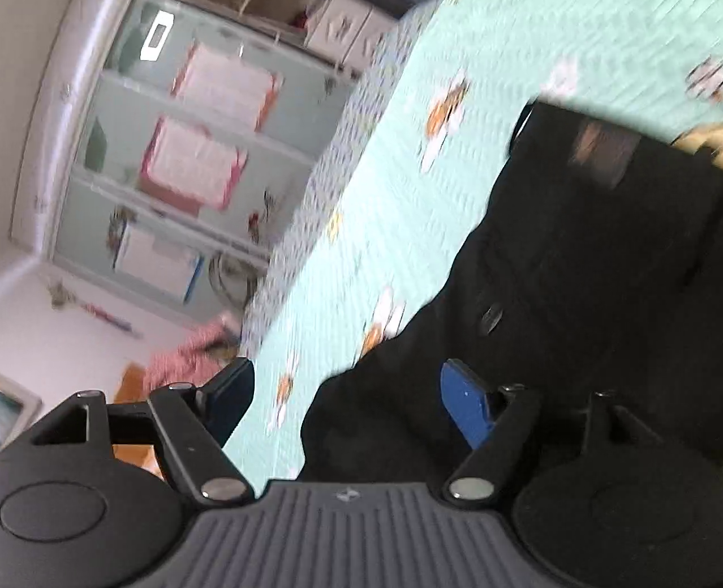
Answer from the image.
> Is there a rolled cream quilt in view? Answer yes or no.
No
> Need to know the nearer one: the spot at pixel (x=379, y=82) or the spot at pixel (x=100, y=218).
spot at pixel (x=379, y=82)
> Could you tell me how far apart the spot at pixel (x=443, y=127) and the spot at pixel (x=129, y=523) really are in inches? Leave out the unit.
19.0
> Give me the direct distance from the spot at pixel (x=236, y=62) to the bedspread seen at (x=603, y=11). (Unit: inches) Leave out the unit. Don't guess: give "n/a" if it isn't shown.
98.1
